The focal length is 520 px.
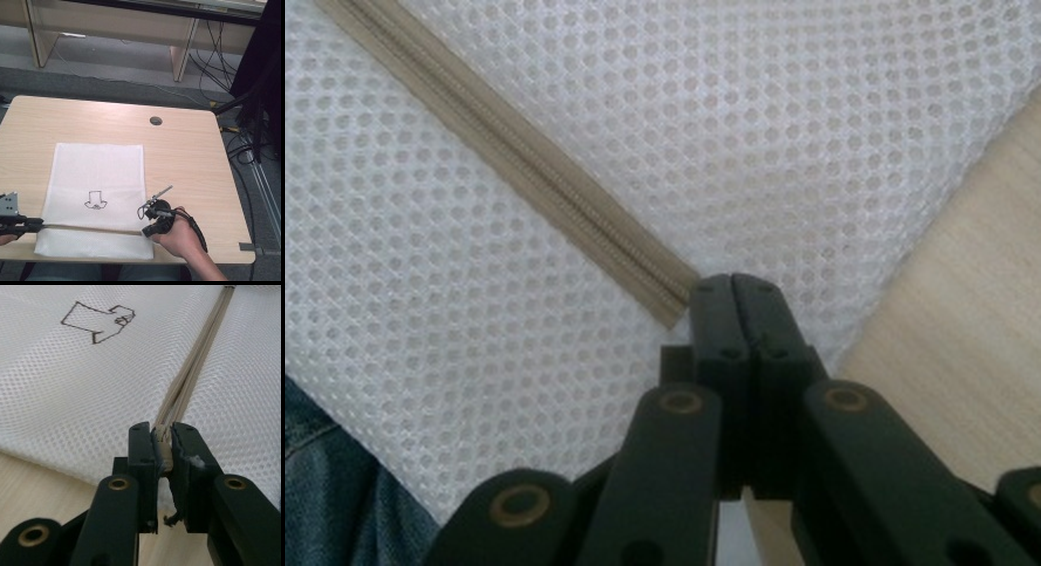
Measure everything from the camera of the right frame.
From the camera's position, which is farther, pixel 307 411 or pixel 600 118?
pixel 307 411

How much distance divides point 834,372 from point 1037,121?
0.07 metres

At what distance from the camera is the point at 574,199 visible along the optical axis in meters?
0.10

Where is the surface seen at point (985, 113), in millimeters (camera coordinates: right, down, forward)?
(63, -33, 97)

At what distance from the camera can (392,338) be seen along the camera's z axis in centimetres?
9.7

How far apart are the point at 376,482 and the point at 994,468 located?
221mm

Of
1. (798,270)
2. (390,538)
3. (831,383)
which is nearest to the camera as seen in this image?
(831,383)

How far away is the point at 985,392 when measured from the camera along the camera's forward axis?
0.10m

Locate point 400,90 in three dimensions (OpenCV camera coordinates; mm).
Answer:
(-50, -37, 99)

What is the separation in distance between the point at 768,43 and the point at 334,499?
223mm

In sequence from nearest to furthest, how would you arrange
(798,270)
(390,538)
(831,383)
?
(831,383) < (798,270) < (390,538)

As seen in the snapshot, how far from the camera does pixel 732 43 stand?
9.3 cm

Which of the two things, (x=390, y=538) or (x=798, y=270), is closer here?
(x=798, y=270)

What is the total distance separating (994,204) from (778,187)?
0.163 feet

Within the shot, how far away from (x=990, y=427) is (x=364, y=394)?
0.406 feet

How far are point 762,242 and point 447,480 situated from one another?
0.239 feet

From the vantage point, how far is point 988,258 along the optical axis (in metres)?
0.10

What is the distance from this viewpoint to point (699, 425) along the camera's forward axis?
6.0 cm

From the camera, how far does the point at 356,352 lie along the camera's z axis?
98mm

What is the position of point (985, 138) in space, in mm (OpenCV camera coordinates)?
(64, -29, 98)

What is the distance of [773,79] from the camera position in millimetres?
91

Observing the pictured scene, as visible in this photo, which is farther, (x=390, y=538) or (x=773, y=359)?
(x=390, y=538)

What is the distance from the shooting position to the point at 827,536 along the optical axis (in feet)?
0.20
